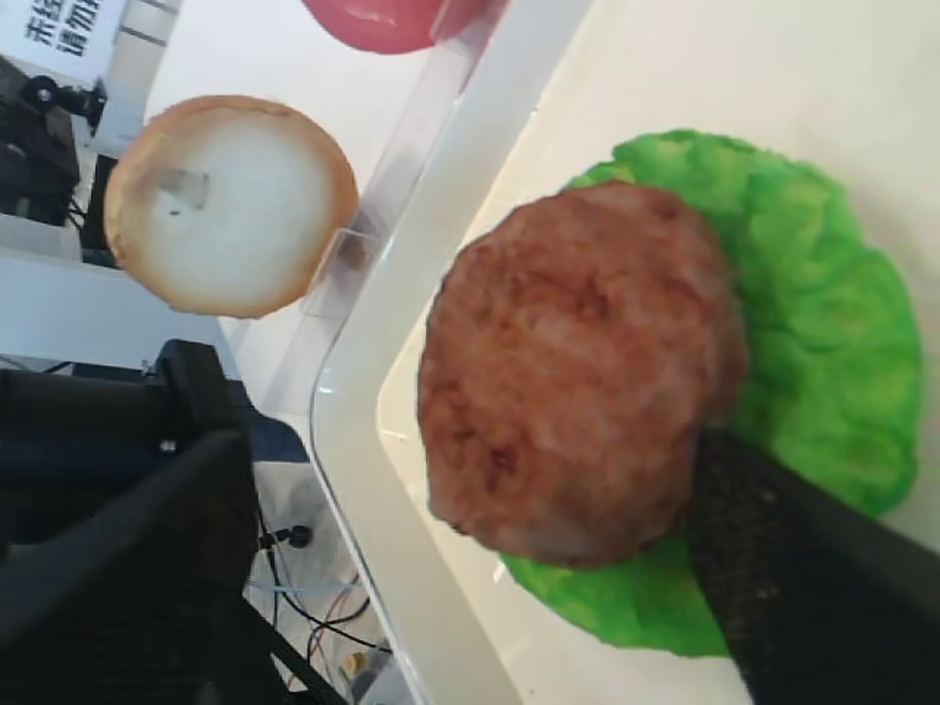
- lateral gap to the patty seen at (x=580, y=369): 2.1cm to the right.
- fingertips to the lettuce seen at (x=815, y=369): 7.1cm.
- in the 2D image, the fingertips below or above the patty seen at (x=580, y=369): Below.
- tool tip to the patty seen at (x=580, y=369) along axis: 1.9cm.
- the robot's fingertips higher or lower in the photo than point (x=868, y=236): Lower.
